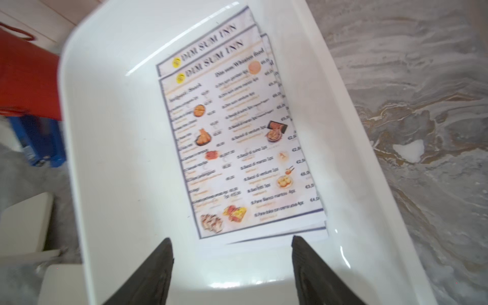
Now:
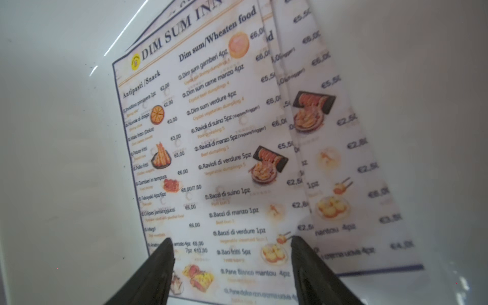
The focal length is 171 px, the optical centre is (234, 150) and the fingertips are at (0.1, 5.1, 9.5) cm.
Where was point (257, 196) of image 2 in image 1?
[271, 149]
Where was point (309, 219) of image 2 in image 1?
[302, 156]
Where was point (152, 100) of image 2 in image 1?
[194, 102]
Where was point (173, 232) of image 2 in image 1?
[214, 187]
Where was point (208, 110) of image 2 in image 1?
[236, 104]
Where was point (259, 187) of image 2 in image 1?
[272, 144]
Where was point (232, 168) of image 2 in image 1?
[254, 136]
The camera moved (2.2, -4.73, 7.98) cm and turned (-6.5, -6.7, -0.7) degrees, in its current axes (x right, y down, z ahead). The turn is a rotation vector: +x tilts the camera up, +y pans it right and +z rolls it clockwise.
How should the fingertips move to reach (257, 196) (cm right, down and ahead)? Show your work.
Match in image 1: (271, 149)
Lens distortion: small
With the camera's turn undone = (271, 149) rotated by (6.5, 6.7, 0.7) degrees = (293, 130)
Parallax in y = 130 − 196 = -66 px
Pixels from centre = 130 − 150 = -20 px
Depth = (focal length × move down − pixels from centre × move ahead) ÷ parallax = (171 × (-4.73) − (-20) × 7.98) ÷ (-66) = (-808.83 − (-159.6)) ÷ (-66) = -649.23 ÷ (-66) = 9.8 cm
Right of the camera = (x − centre x) × depth ÷ focal length = (257 − 234) × 9.8 ÷ 171 = 1.3 cm
Down from the camera = (y − centre y) × depth ÷ focal length = (196 − 150) × 9.8 ÷ 171 = 2.6 cm
Offset = (right, down, depth) − fingertips = (1.3, 2.6, 9.8) − (0.1, 5.1, 9.5) = (1.2, -2.5, 0.3) cm
If I closed now, would that point be between the fingertips? no
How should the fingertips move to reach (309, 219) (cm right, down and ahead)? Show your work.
Match in image 1: (302, 156)
Lens distortion: small
With the camera's turn undone = (302, 156) rotated by (6.5, 6.7, 0.7) degrees = (327, 137)
Parallax in y = 137 − 219 = -82 px
Pixels from centre = 137 − 150 = -13 px
Depth = (focal length × move down − pixels from centre × move ahead) ÷ parallax = (171 × (-4.73) − (-13) × 7.98) ÷ (-82) = (-808.83 − (-103.74)) ÷ (-82) = -705.09 ÷ (-82) = 8.6 cm
Right of the camera ≈ 3.8 cm
Down from the camera ≈ 3.2 cm
Offset = (right, down, depth) − fingertips = (3.8, 3.2, 8.6) − (0.1, 5.1, 9.5) = (3.7, -1.9, -0.9) cm
If I closed now, would that point be between the fingertips? no
